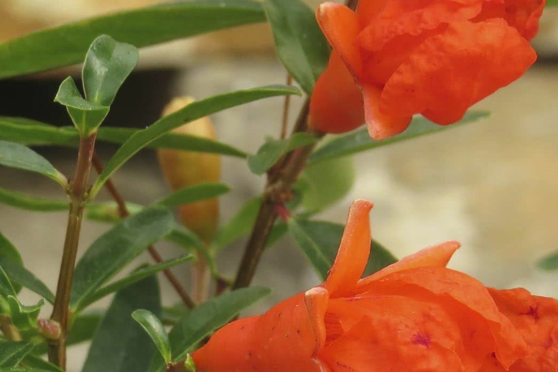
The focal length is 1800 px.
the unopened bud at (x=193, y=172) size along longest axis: 20mm.
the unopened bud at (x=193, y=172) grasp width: 7mm.
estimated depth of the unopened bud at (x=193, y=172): 240mm.
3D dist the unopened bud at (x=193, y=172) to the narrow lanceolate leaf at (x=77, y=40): 30mm.
